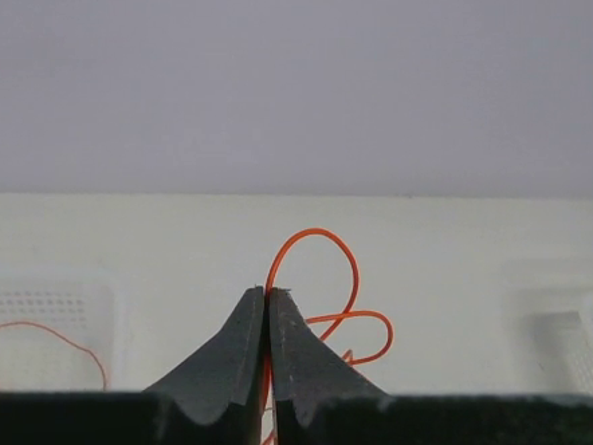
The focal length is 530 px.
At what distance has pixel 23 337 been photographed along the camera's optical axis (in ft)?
1.920

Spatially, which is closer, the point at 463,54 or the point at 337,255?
the point at 463,54

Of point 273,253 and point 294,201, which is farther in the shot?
point 294,201

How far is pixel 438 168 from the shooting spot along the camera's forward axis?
0.791 metres

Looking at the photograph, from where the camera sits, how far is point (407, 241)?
2.566 feet

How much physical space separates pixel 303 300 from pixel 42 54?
419 millimetres

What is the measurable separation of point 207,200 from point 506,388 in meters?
0.471

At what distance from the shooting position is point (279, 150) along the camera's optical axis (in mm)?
711

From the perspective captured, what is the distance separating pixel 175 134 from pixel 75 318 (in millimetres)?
252

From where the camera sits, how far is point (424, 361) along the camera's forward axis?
2.196ft

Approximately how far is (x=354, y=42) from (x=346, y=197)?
0.903 ft

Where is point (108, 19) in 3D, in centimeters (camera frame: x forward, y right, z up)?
(52.1, -18.8, 20.2)

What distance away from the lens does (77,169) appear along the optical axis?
26.91 inches

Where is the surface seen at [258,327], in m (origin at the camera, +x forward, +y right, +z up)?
(0.110, -0.008, -0.022)

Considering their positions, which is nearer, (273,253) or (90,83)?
(90,83)

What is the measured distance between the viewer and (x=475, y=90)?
676 mm

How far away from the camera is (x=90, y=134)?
0.637 meters

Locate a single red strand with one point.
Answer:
[310, 232]
